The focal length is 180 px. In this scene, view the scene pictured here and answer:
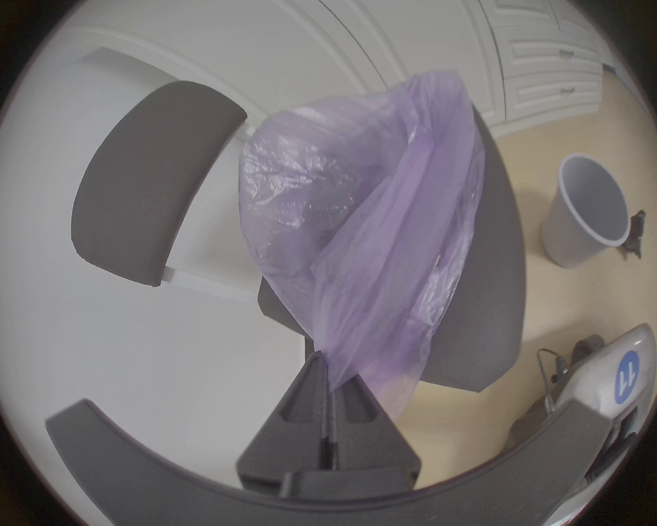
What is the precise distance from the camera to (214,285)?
274mm

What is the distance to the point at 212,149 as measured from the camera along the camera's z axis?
24.6 cm

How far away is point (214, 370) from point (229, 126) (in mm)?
640

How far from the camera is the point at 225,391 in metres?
0.432

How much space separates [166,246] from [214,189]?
45.9cm

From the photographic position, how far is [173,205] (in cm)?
20.7

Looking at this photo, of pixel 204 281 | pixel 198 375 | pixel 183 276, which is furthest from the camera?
pixel 198 375

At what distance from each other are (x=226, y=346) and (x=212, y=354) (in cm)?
5.3

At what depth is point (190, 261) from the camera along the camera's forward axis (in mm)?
496

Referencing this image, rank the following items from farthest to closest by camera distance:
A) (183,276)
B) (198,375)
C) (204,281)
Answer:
(198,375) > (204,281) > (183,276)

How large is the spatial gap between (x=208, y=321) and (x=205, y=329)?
29 millimetres

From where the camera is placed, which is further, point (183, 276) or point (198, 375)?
point (198, 375)

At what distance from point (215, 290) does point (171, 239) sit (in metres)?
0.112

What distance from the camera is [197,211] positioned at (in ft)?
1.670

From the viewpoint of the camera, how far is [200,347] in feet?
1.417

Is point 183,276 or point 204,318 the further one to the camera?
point 204,318

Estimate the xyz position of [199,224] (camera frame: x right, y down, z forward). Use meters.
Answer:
(-0.419, -0.128, 0.492)

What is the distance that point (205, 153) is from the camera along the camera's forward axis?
23.7 cm

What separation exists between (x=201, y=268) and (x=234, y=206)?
252mm

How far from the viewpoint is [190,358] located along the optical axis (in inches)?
15.66

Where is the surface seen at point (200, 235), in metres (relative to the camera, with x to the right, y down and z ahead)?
(-0.414, -0.093, 0.493)

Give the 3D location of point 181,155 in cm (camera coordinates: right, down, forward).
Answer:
(-23.8, -17.7, 20.7)
